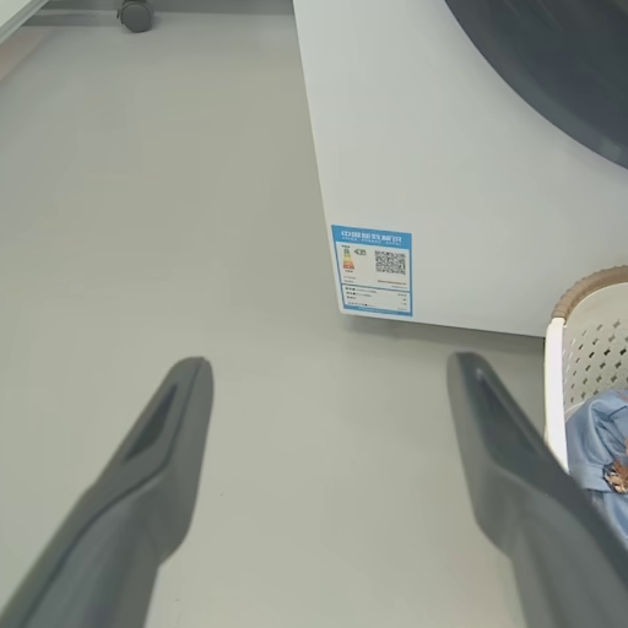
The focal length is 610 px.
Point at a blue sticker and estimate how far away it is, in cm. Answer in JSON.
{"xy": [371, 249], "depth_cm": 45.7}
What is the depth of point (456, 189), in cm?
38.9
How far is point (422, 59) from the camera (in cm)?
32.8
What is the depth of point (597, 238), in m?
0.384
